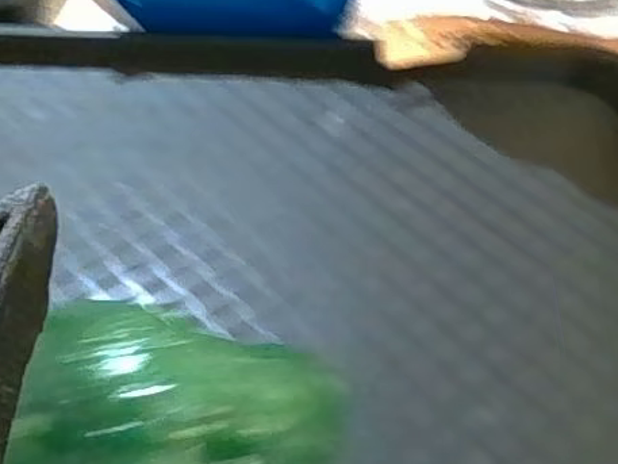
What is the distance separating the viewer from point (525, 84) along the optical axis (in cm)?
34.6

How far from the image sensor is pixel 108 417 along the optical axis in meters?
0.178

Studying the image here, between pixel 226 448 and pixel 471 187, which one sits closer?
pixel 226 448

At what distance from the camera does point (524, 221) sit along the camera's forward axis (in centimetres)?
29.5

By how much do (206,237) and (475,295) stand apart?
0.292ft

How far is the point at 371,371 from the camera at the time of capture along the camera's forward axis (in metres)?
0.251

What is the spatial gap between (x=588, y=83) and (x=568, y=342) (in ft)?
0.415

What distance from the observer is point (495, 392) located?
0.245 meters

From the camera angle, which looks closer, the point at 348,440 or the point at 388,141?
the point at 348,440

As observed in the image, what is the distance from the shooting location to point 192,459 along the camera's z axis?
0.565 ft

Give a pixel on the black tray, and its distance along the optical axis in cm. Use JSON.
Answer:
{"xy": [455, 288], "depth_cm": 27.3}

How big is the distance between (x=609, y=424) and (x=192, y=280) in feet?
0.425

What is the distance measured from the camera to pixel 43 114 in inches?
13.44

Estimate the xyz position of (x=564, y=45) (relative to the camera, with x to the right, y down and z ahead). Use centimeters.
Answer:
(9.9, -7.2, 34.2)

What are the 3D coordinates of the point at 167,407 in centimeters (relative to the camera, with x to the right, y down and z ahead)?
(-2.9, 3.6, 17.8)

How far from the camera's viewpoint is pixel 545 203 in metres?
0.300

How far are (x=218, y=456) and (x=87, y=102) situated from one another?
0.684 feet

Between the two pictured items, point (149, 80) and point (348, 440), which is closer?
point (348, 440)
